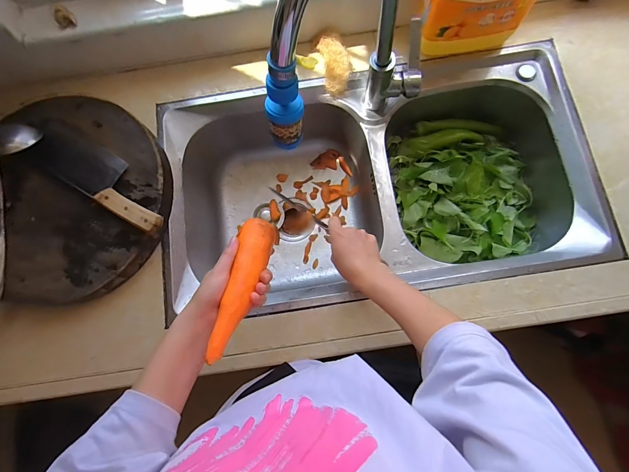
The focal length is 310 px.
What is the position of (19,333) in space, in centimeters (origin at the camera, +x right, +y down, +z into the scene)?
(-49.6, 16.4, 54.0)

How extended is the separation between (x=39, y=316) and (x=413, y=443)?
0.613m

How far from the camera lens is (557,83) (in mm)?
585

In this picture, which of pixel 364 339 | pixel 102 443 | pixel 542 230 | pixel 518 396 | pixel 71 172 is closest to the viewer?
pixel 518 396

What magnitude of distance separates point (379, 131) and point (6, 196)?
663mm

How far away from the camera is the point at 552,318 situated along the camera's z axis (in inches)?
18.78

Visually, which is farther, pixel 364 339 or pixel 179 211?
pixel 179 211

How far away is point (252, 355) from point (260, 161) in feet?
1.573

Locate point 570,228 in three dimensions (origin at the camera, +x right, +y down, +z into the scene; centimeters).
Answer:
(45.8, -1.4, 55.2)

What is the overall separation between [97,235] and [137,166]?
0.134m

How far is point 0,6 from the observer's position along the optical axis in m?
0.528

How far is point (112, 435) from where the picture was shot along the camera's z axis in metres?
0.309

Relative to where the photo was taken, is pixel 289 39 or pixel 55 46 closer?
pixel 289 39

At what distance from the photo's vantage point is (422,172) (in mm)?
668

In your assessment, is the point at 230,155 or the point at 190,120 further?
the point at 230,155

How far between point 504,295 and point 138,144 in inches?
26.40

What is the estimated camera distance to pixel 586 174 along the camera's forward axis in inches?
21.40

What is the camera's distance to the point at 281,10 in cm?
26.9

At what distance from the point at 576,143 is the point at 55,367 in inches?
38.97

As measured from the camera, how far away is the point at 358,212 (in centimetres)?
74.4

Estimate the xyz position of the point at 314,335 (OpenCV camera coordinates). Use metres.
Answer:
(0.000, 0.166, 0.527)

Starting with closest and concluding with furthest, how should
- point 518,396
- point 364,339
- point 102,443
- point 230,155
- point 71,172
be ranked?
point 518,396 → point 102,443 → point 364,339 → point 71,172 → point 230,155

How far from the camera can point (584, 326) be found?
3.122 feet
